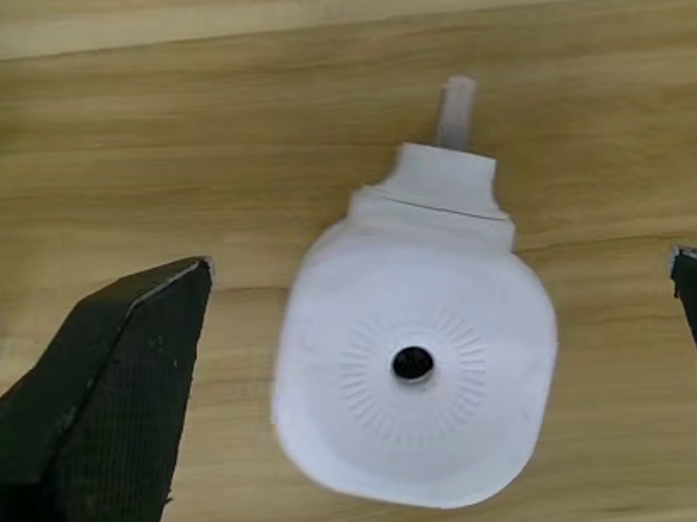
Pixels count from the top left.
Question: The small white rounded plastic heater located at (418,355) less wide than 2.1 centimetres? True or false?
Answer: False

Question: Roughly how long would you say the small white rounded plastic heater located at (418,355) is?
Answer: 9.6 centimetres

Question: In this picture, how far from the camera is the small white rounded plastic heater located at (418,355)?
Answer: 12.5 centimetres

